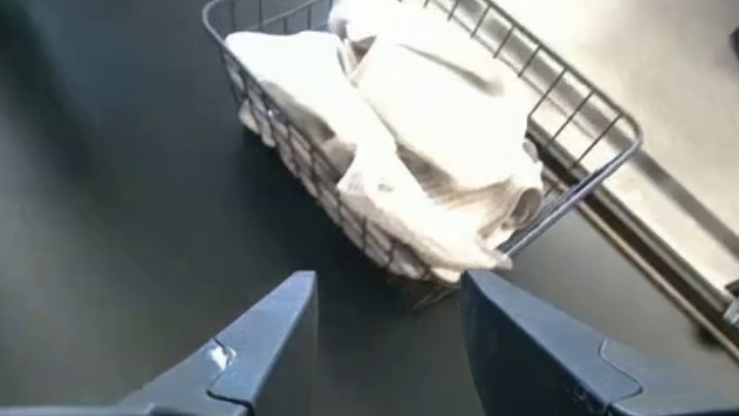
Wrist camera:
<question>Along the viewing direction, how far away is the surface at (x=738, y=307)?</question>
<answer>Seen from the camera, the surface at (x=738, y=307) lies at a depth of 47.3cm.</answer>
<question>Report the depth difference of the surface at (x=149, y=251) with respect to the surface at (x=65, y=372).</question>
<answer>The depth offset of the surface at (x=149, y=251) relative to the surface at (x=65, y=372) is 5.7cm.</answer>
<question>checking depth order, the surface at (x=63, y=368) or the surface at (x=637, y=73) nearer the camera?</question>
<answer>Of the surface at (x=637, y=73) and the surface at (x=63, y=368), the one nearer the lens is the surface at (x=63, y=368).</answer>
<question>Estimate depth: the surface at (x=209, y=282).</question>
<answer>In camera coordinates, the surface at (x=209, y=282) has a depth of 41.9cm.</answer>
